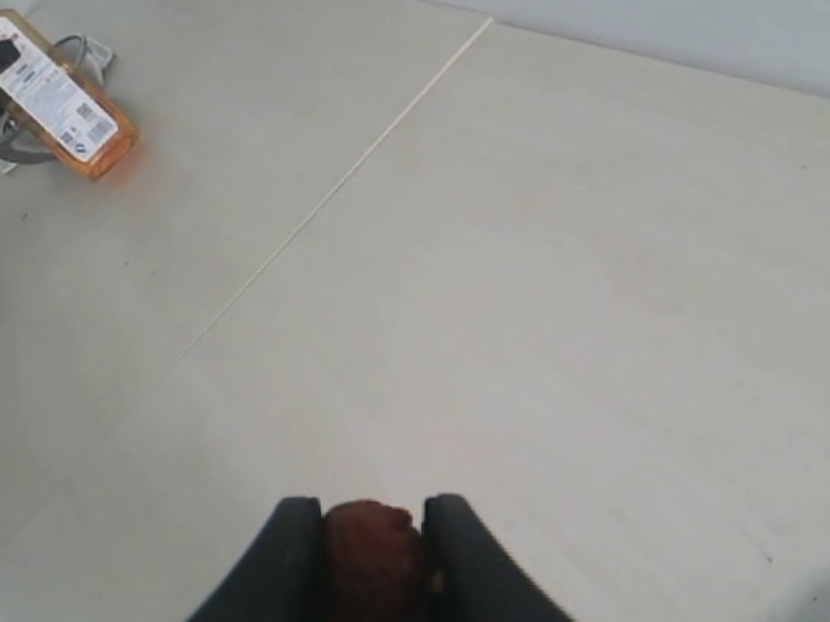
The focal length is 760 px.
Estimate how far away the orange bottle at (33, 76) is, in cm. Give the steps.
Real size ≈ 9.0 cm
Edge pixels: (6, 108), (56, 51)
Size in the image = sqrt((56 - 6)^2 + (108 - 51)^2) = 76 px
Distance from the camera = focal length * real size / size in the image = 760 * 9.0 / 76 = 90.0 cm
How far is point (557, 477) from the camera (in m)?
0.403
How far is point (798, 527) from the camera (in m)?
0.328
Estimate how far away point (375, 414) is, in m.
0.500
